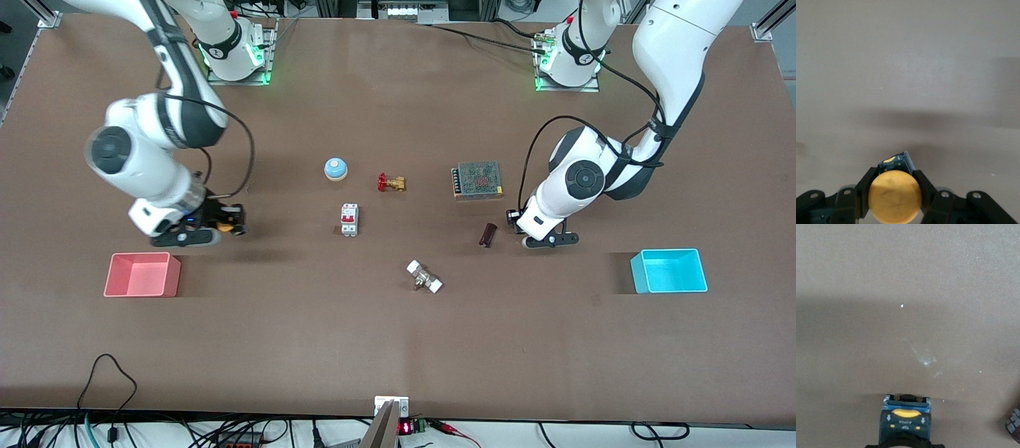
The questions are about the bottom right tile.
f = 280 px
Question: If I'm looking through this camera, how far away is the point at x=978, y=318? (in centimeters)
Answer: It's about 17.4 cm away.

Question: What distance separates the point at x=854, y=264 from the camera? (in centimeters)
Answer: That's 17.1 cm.

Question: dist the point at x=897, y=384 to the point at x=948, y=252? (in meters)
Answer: Approximately 0.088 m.

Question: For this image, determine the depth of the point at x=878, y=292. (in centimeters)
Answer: That's 17.3 cm.

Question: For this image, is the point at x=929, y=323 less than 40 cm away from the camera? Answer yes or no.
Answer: yes

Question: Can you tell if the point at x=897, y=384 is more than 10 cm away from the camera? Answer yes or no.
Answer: yes

